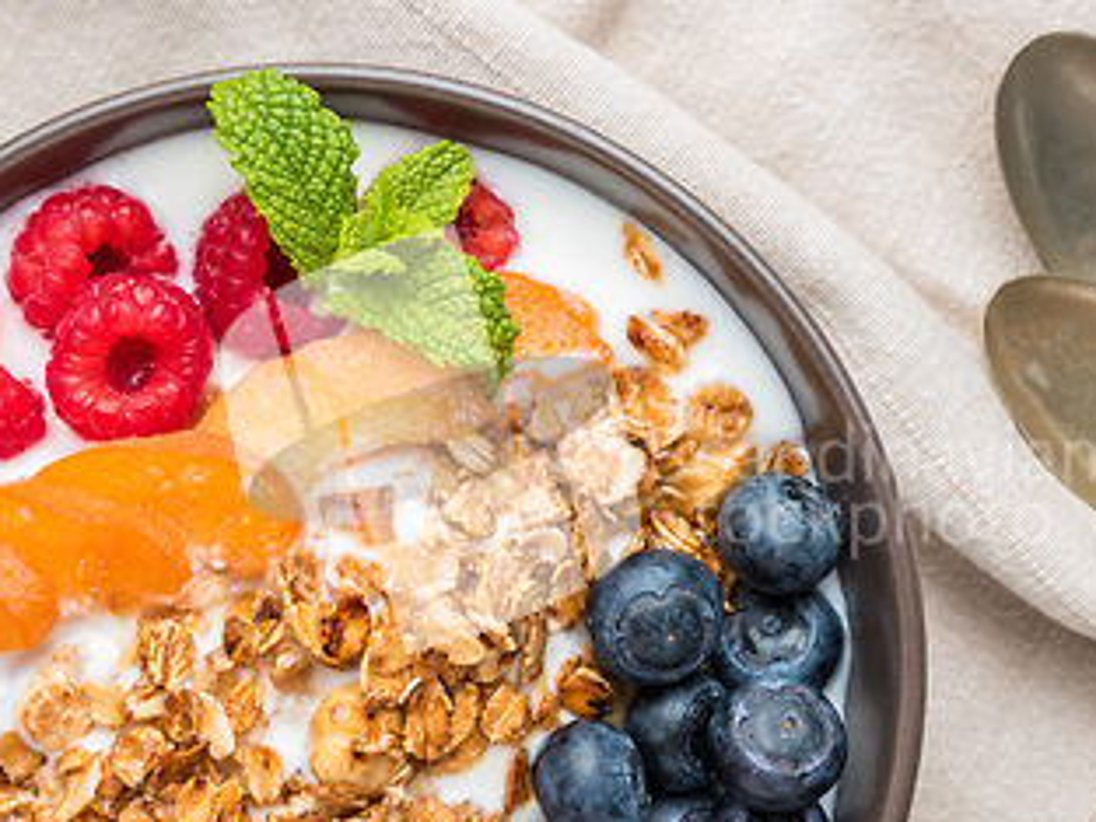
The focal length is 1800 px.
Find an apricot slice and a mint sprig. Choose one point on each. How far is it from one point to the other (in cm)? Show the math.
Apricot slice: at (344, 404), depth ≈ 20.0 cm
Mint sprig: at (369, 236), depth ≈ 20.2 cm
Difference in the image plane ≈ 1.9 cm
Depth difference = 20.2 − 20.0 = 0.2 cm
Straight-line distance = √(difference in the image plane² + depth difference²) = √(1.9² + 0.2²) = 1.9 cm
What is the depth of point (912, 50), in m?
0.25
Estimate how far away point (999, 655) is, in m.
0.25
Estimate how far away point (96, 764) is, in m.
0.19
